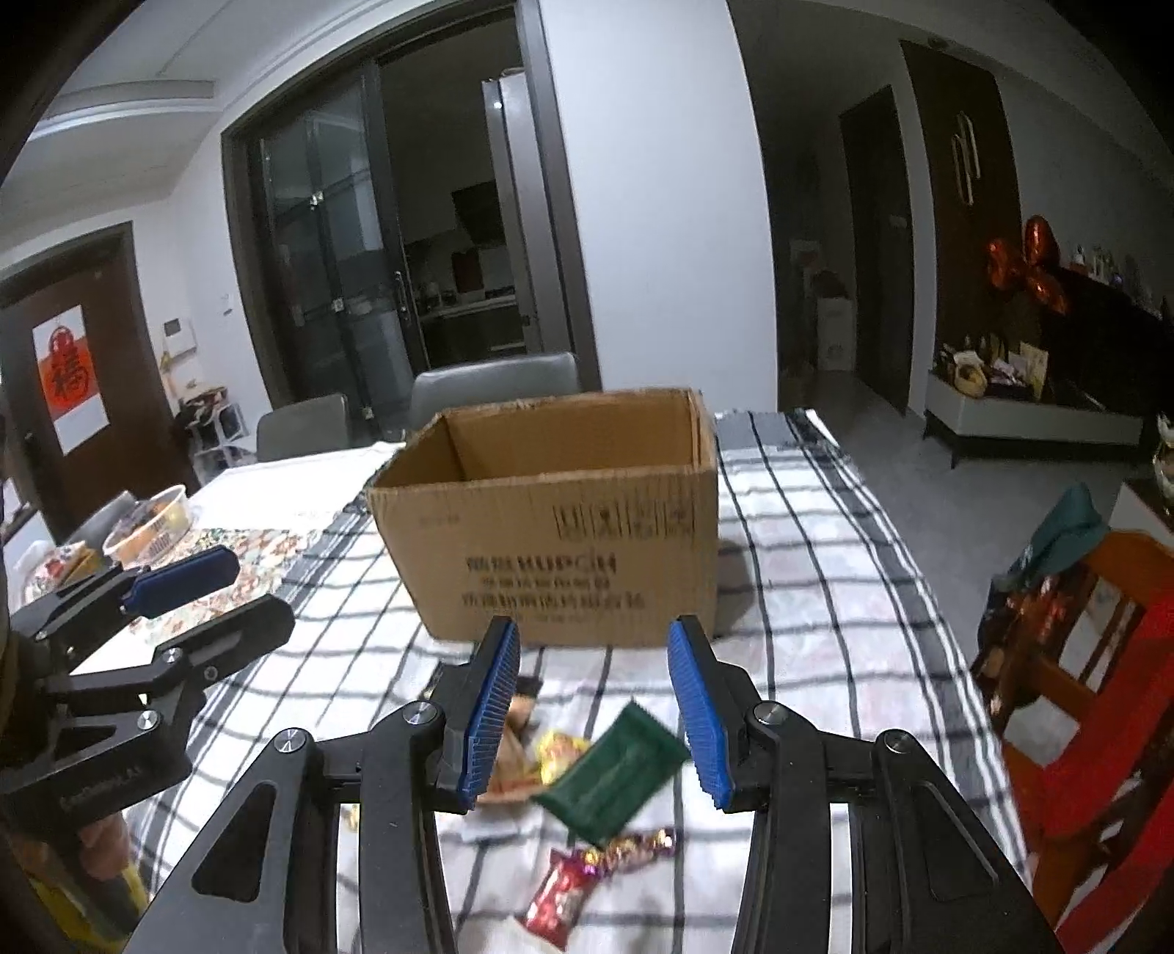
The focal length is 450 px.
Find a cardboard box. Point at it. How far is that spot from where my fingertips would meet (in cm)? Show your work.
Where the fingertips would meet: pixel (597, 630), depth ≈ 12.9 cm
Cardboard box: pixel (560, 514), depth ≈ 26.6 cm
Ahead = object depth - fingertip depth = 26.6 - 12.9 = 13.7 cm
Right of the fingertips ≈ -2.1 cm
Down from the fingertips ≈ -3.1 cm
Straight-line distance = sqrt(ahead^2 + right^2 + down^2) = sqrt(13.7^2 + (-2.1)^2 + (-3.1)^2) = 14.2 cm
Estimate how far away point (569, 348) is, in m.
1.516
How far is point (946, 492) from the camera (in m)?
1.578
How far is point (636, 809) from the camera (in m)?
0.217
